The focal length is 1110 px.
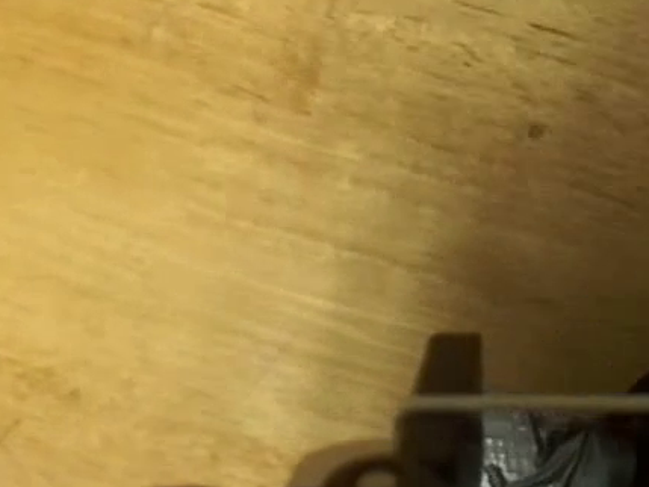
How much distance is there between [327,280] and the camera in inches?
10.62

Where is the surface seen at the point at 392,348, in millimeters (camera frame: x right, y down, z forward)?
(16, 25, 268)

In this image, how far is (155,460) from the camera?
0.279 metres

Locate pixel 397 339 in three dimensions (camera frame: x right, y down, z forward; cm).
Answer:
(1.8, 2.3, 26.8)

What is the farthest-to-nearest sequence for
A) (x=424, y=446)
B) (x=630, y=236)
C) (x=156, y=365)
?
1. (x=156, y=365)
2. (x=630, y=236)
3. (x=424, y=446)

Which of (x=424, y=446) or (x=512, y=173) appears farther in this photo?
(x=512, y=173)

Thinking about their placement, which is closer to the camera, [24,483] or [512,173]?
[512,173]

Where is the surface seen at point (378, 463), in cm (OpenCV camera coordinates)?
(0.6, 2.3, 11.7)

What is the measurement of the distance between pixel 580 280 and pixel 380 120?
61mm

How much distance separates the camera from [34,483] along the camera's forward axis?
0.284m

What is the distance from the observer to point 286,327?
0.893 ft

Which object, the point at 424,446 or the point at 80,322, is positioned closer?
the point at 424,446

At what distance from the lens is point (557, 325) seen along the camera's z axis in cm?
26.1

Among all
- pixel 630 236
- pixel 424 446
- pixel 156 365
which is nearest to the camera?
pixel 424 446

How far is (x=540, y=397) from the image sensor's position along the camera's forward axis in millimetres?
260

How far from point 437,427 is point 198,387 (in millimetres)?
154

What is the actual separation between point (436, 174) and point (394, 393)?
5.3 cm

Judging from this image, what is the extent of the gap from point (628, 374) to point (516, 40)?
85 millimetres

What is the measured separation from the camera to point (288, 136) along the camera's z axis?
26.9 centimetres

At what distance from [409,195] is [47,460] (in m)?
0.105

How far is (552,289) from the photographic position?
0.261 metres

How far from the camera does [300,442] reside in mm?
273

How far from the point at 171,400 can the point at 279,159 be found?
0.204ft
